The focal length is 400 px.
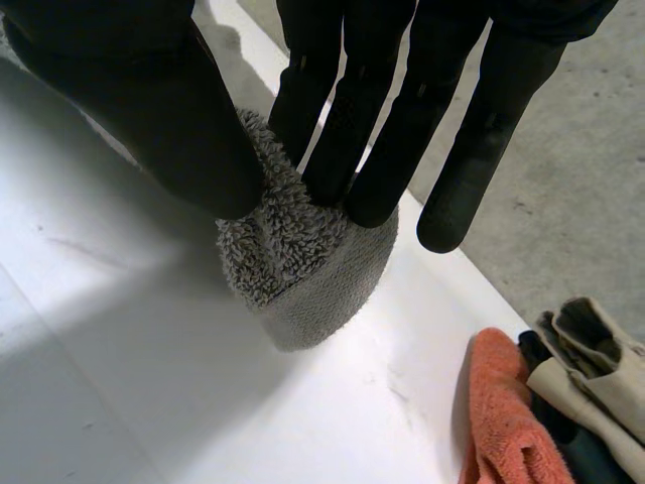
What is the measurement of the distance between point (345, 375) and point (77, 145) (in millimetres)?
214

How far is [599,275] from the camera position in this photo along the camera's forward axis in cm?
54.7

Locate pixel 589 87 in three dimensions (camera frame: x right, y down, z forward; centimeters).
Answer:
(34.2, -19.2, 49.7)

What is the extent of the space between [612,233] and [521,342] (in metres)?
0.254

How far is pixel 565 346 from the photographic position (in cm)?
32.2

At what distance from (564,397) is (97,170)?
1.032 feet

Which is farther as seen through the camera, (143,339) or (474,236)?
(474,236)

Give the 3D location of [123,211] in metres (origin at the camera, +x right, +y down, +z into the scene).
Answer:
(-0.109, -0.015, 0.221)

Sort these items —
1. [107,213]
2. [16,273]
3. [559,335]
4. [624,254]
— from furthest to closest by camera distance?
[624,254], [559,335], [107,213], [16,273]

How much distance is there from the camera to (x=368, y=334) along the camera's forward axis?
0.295m

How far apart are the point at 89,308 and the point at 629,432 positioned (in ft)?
0.983

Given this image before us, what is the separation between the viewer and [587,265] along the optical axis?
1.804 ft

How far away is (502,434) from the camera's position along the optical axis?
240 millimetres

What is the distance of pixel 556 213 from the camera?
0.550 metres

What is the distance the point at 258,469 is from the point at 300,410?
0.041m

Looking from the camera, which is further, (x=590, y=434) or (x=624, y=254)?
(x=624, y=254)

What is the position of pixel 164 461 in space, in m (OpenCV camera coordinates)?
(-0.061, 0.088, 0.155)

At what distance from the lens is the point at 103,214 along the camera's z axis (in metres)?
0.211

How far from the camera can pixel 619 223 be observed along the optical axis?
520 millimetres

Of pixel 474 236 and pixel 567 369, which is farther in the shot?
pixel 474 236

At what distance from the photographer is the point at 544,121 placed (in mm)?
528

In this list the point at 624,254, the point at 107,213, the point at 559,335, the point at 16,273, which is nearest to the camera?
the point at 16,273

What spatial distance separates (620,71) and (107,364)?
2.005 feet
